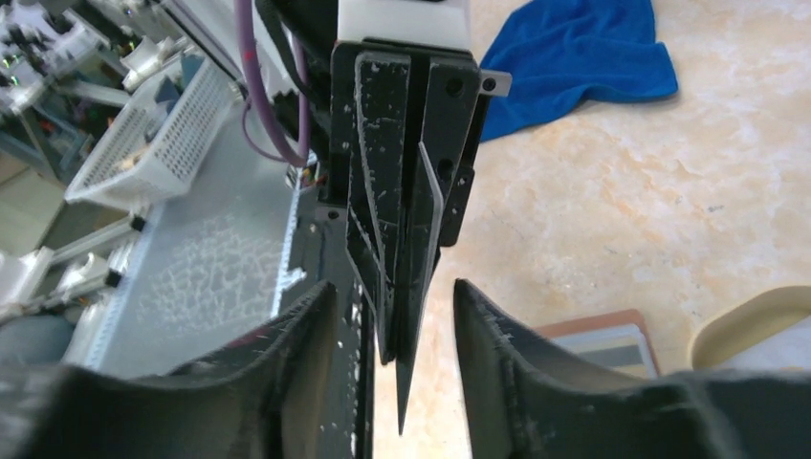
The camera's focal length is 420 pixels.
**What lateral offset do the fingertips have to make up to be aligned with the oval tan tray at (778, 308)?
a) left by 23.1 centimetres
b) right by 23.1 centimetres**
b) right by 23.1 centimetres

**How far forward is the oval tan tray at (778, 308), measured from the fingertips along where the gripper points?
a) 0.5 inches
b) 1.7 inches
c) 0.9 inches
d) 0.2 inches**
b) 1.7 inches

